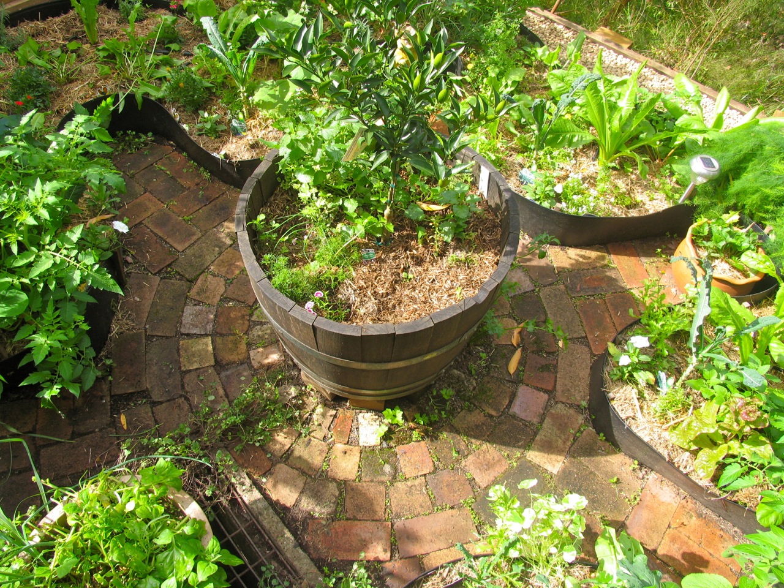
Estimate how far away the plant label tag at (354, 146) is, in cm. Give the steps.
Endpoints: (364, 128), (347, 161)
Actual span ~ 15.7 cm
Apparent span = sqrt((364 - 347)**2 + (161 - 128)**2) = 37 px
Focal length ~ 500 px
Depth = focal length * actual span / apparent span = 500 * 15.7 / 37 = 212.2 cm
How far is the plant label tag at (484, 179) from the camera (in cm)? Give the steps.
Endpoints: (485, 167), (482, 195)
Actual span ~ 13.1 cm
Apparent span = sqrt((485 - 482)**2 + (195 - 167)**2) = 28 px
Depth = focal length * actual span / apparent span = 500 * 13.1 / 28 = 233.9 cm
